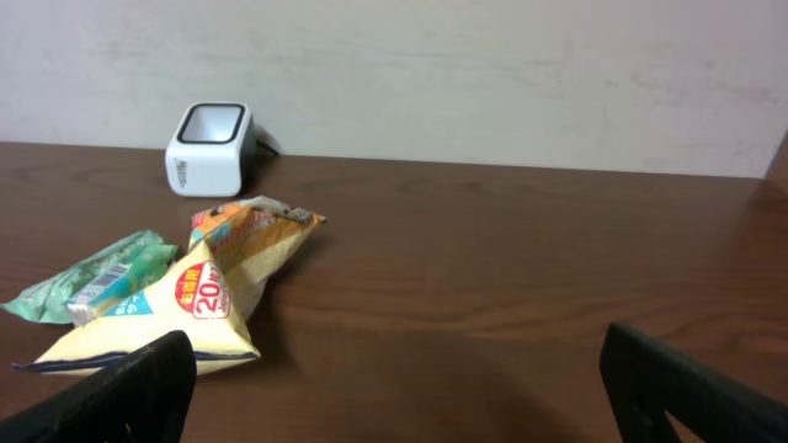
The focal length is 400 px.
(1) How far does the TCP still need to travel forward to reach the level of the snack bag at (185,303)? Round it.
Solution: About 5 in.
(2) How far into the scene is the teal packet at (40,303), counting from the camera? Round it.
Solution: Roughly 11 in from the viewpoint.
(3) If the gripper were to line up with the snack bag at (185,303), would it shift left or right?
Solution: The snack bag at (185,303)? left.
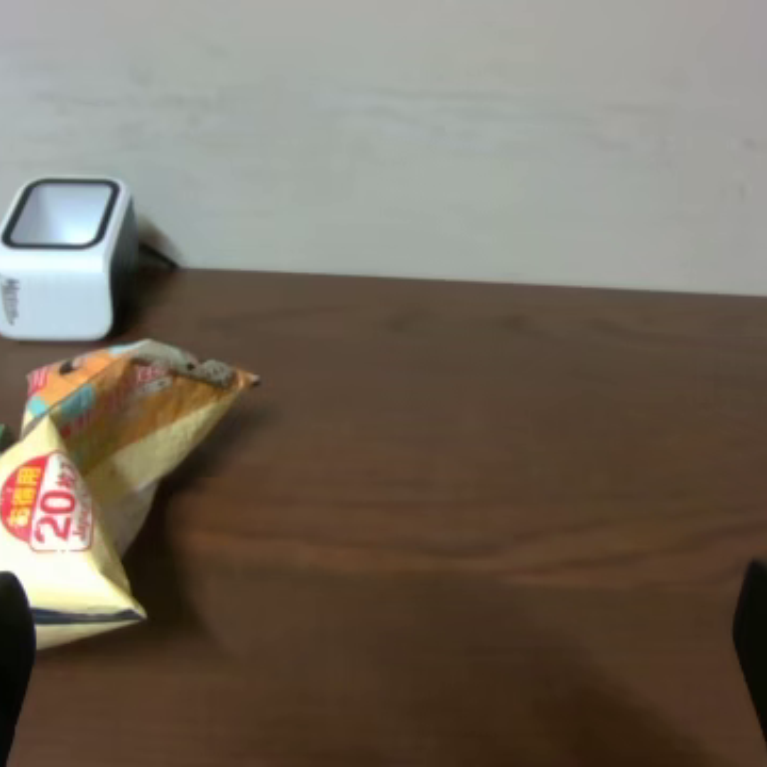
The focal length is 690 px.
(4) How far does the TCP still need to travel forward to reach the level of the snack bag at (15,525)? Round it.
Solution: About 5 in.
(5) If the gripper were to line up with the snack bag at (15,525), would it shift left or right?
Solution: The snack bag at (15,525)? left.
